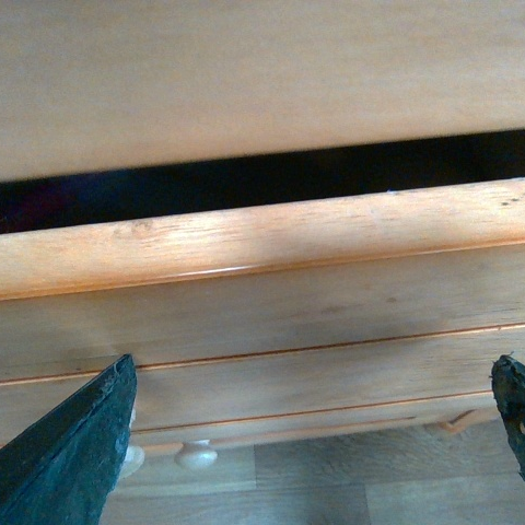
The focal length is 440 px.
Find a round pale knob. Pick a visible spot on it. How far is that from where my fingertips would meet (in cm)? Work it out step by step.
Where the fingertips would meet: at (304, 365), depth ≈ 10.0 cm
Round pale knob: at (197, 456), depth ≈ 25.6 cm
Forward = object depth - fingertip depth = 25.6 - 10.0 = 15.6 cm
Right of the fingertips ≈ -5.1 cm
Down from the fingertips ≈ 8.9 cm
Total distance = sqrt(forward^2 + right^2 + down^2) = sqrt(15.6^2 + (-5.1)^2 + 8.9^2) = 18.7 cm
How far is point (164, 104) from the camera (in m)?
0.065
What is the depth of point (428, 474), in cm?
41.7
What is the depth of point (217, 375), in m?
0.114
